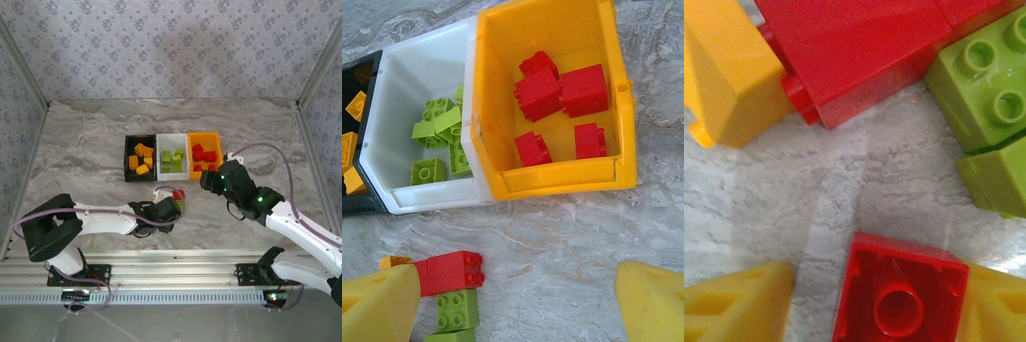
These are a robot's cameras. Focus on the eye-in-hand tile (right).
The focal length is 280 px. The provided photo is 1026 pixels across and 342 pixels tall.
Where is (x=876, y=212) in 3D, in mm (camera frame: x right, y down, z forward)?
(7, 14, 96)

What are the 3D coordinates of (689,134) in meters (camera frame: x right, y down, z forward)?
(-0.057, -0.013, 0.097)

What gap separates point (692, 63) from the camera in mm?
71

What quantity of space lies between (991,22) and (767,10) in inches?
2.39

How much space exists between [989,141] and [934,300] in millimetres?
47

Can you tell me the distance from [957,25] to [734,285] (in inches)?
3.44

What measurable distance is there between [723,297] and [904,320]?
0.047 metres

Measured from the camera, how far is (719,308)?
0.073 meters

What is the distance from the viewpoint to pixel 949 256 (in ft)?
0.267

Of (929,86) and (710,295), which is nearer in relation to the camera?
(710,295)

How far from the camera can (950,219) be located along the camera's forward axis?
0.096 meters

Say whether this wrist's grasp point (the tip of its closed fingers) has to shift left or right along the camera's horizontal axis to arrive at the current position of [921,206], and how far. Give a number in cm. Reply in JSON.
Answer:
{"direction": "right", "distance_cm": 1.9}

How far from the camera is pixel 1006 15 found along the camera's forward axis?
0.258ft

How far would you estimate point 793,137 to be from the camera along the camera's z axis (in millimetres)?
97

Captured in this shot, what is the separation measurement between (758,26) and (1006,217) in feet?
0.307

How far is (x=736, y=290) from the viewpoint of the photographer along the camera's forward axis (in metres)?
0.072

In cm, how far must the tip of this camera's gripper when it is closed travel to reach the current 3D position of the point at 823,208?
2.7

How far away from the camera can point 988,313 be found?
6.0 centimetres

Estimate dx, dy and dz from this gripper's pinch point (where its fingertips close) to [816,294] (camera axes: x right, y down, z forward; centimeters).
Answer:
(-1.7, 0.6, 0.2)

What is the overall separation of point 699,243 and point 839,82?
73 mm

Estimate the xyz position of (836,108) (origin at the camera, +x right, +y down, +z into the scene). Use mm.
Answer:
(-5, -17, 76)

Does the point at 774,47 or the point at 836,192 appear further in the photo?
the point at 836,192

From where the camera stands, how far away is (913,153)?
0.097 m
